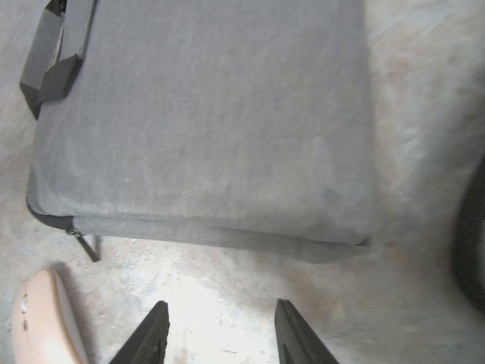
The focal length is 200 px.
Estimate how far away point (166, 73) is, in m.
0.16
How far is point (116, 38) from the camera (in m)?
0.19
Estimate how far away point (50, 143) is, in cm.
19.6
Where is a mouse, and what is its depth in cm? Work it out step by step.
Pixel: (47, 340)
Endpoints: (11, 329), (74, 315)
Size in the image = √((74 - 11)² + (329 - 315)²) = 65 px
Real size ≈ 5.6 cm
Distance = focal length × real size / size in the image = 200 × 5.6 / 65 = 17.2 cm
